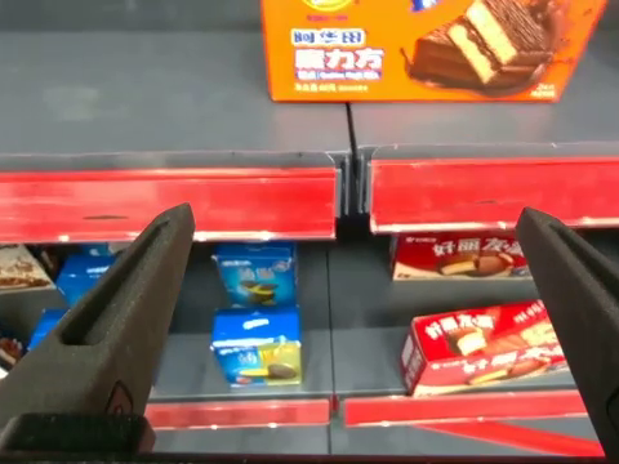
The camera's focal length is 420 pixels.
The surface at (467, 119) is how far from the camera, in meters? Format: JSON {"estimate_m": 0.245}
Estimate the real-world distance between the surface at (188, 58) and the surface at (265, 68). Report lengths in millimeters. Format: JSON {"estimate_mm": 56}
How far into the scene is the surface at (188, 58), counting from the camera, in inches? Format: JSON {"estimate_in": 11.7}
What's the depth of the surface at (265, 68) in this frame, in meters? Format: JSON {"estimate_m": 0.285}
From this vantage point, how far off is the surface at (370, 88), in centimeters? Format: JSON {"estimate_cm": 25.0}
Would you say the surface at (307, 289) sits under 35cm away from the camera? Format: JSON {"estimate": false}
